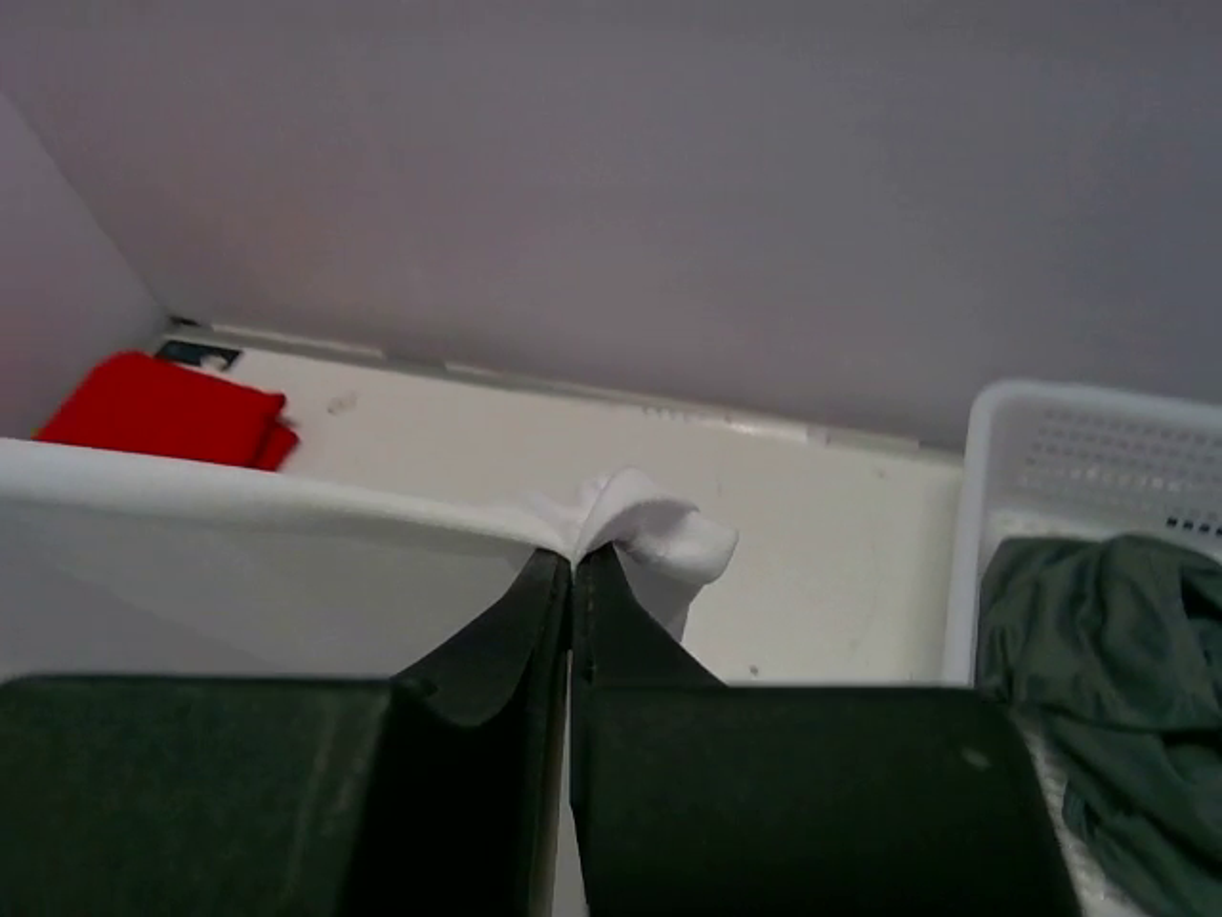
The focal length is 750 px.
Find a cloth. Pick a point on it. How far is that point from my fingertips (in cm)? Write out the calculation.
Where the fingertips would meet: pixel (579, 553), depth ≈ 14.9 cm
Cloth: pixel (1100, 631), depth ≈ 44.9 cm
Ahead = object depth − fingertip depth = 44.9 − 14.9 = 30.0 cm
Right of the fingertips ≈ 30.3 cm
Down from the fingertips ≈ 8.1 cm
Straight-line distance = √(ahead² + right² + down²) = √(30.0² + 30.3² + 8.1²) = 43.4 cm
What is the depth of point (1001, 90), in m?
0.427
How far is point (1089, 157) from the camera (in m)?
0.438
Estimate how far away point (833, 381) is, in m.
0.628
